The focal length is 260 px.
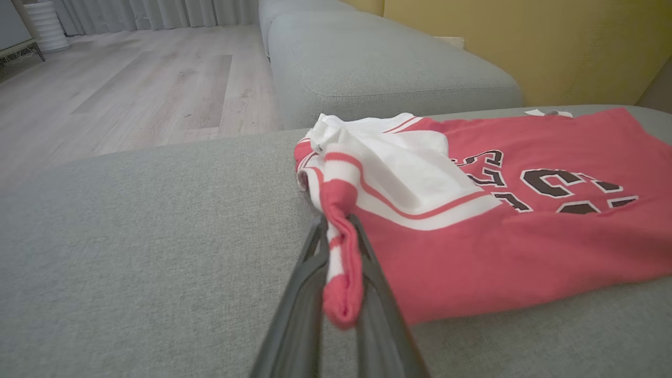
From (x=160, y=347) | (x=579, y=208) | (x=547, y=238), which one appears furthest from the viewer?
(x=579, y=208)

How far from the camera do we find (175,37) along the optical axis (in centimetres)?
245.1

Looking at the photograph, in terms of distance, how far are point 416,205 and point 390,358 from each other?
0.370 ft

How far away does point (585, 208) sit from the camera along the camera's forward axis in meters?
0.190

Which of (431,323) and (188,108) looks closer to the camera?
(431,323)

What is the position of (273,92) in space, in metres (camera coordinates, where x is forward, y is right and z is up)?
(1.389, -0.337, 0.590)

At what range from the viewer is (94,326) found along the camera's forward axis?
137mm

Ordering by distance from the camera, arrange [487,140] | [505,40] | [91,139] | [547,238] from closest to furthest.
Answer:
1. [547,238]
2. [487,140]
3. [505,40]
4. [91,139]

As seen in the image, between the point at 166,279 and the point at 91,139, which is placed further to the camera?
the point at 91,139

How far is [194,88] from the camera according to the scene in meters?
1.414

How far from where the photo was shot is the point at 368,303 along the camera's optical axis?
0.068 m

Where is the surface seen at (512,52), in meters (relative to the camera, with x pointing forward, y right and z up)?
(0.670, 0.476, 0.399)

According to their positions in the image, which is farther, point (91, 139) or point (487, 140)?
point (91, 139)

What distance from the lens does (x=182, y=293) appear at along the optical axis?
5.95 inches

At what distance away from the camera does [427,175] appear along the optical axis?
6.85 inches

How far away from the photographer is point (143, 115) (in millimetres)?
1165

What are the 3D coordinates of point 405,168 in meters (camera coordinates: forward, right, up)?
(0.179, 0.049, 0.022)

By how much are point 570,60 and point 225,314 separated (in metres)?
0.809

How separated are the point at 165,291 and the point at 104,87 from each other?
1.913 metres

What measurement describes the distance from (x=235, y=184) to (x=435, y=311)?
0.613 ft

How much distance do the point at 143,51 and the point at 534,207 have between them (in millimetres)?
2816

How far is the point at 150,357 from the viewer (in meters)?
0.126

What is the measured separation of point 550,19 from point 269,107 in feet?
3.513
